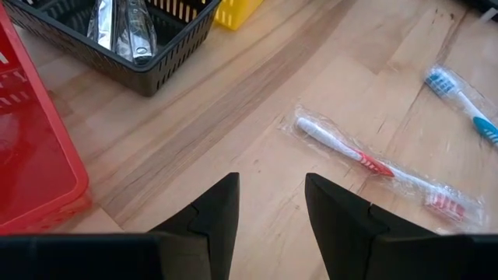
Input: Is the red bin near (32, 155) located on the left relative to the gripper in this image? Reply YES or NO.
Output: YES
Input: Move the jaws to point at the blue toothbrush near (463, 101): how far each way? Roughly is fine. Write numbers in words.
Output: right by two hundred twenty-one millimetres, up by five millimetres
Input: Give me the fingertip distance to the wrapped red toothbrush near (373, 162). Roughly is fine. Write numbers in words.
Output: one hundred forty-one millimetres
